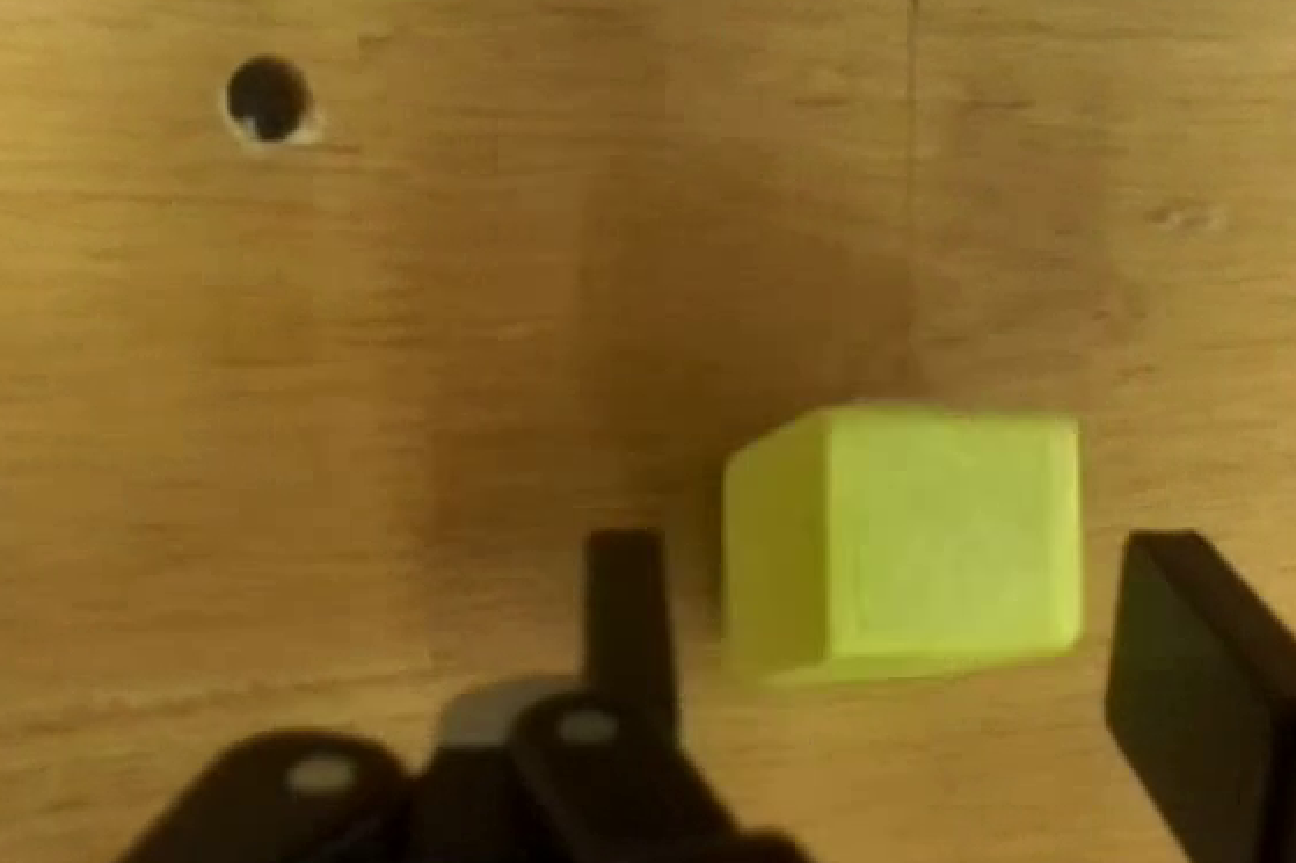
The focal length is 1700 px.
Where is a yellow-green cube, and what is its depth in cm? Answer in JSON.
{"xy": [909, 546], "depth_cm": 18.8}
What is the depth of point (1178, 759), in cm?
15.4
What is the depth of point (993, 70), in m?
0.217
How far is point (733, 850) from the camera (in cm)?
10.2
